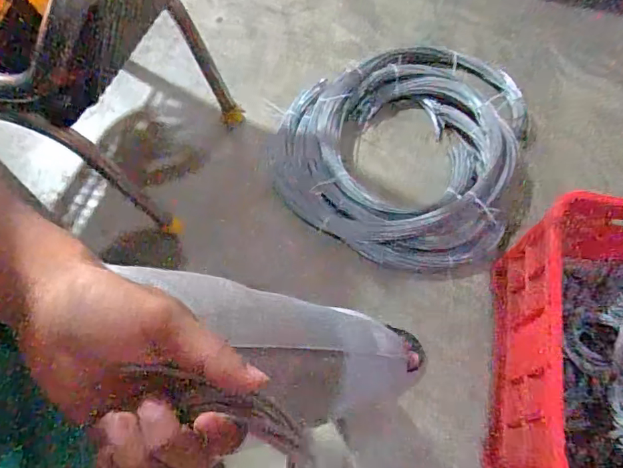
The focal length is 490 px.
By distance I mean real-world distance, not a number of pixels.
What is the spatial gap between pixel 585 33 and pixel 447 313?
106.9 cm

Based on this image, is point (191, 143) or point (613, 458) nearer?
point (613, 458)

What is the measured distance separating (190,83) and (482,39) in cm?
99.4

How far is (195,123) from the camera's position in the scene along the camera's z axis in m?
1.345

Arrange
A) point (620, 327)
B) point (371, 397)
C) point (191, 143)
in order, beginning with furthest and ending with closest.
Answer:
point (191, 143)
point (371, 397)
point (620, 327)

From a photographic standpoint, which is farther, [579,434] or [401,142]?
[401,142]

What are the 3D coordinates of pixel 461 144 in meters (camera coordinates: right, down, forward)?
(0.400, -0.238, 1.317)

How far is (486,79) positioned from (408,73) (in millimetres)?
220

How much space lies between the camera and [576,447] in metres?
0.948

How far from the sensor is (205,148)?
1.328m

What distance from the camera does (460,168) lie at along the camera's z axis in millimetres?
1313

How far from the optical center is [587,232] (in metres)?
1.030

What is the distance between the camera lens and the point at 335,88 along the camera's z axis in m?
1.341

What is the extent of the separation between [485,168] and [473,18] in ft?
2.184

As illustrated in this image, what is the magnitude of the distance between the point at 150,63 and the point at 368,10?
77.3 centimetres

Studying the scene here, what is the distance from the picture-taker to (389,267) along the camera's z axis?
1176 millimetres

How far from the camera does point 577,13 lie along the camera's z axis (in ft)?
5.072

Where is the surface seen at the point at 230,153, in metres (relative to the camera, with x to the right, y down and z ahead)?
(-0.216, -0.216, 1.324)

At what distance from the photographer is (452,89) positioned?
133.8cm

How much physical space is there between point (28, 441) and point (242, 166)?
1.028 meters

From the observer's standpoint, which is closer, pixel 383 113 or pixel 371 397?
pixel 371 397

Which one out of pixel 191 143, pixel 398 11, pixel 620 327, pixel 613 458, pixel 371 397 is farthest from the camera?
pixel 398 11

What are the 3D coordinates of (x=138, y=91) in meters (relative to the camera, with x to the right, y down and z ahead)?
(-0.481, -0.397, 1.375)
